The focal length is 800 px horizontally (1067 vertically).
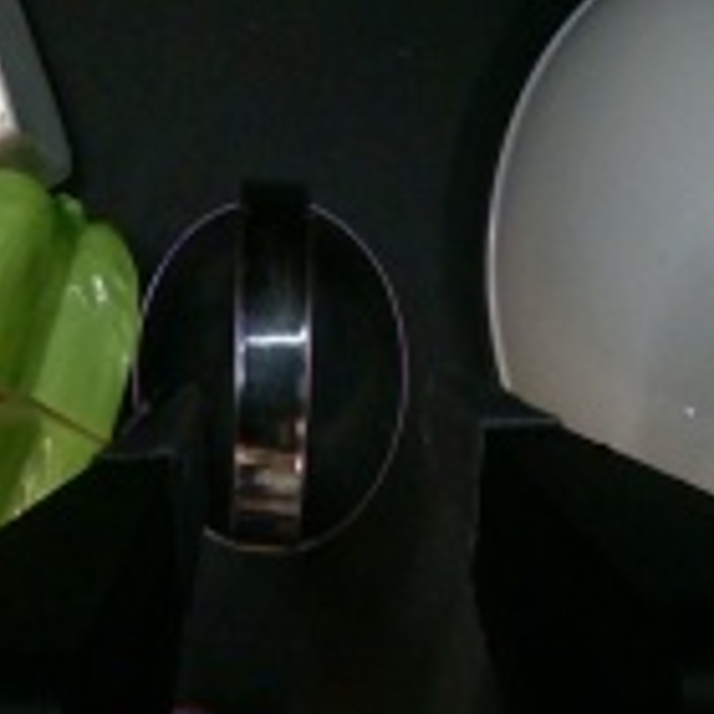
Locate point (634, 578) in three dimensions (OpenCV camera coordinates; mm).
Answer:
(28, 17, 84)

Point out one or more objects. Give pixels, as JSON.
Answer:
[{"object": "cutter", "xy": [262, 379]}, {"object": "kettle", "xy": [696, 155]}, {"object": "green leaf", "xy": [7, 359]}]

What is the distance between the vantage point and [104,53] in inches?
7.11

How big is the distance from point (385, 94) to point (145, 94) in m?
0.056

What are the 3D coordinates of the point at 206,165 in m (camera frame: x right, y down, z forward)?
(-0.035, -0.033, 0.182)

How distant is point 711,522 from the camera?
9.2cm

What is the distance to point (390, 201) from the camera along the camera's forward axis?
0.608ft

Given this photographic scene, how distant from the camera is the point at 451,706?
18.7 cm

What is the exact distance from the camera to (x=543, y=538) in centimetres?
10.5

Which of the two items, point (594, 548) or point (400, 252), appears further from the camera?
point (400, 252)

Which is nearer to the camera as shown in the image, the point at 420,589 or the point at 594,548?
the point at 594,548

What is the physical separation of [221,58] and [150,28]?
0.70 inches

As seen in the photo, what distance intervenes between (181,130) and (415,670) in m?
0.107

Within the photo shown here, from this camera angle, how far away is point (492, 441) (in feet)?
0.393

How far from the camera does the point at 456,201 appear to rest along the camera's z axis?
187 millimetres

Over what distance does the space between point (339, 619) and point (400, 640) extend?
0.014 metres

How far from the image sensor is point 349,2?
7.34 inches
